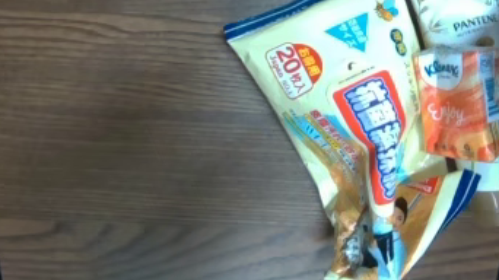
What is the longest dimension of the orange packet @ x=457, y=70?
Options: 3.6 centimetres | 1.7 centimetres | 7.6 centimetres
7.6 centimetres
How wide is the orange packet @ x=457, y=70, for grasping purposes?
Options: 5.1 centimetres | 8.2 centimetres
5.1 centimetres
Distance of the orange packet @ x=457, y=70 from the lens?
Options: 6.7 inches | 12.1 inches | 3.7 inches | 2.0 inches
12.1 inches
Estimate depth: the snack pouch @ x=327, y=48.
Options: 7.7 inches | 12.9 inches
12.9 inches
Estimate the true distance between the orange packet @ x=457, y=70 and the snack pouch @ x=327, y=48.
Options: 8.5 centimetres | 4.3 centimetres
8.5 centimetres
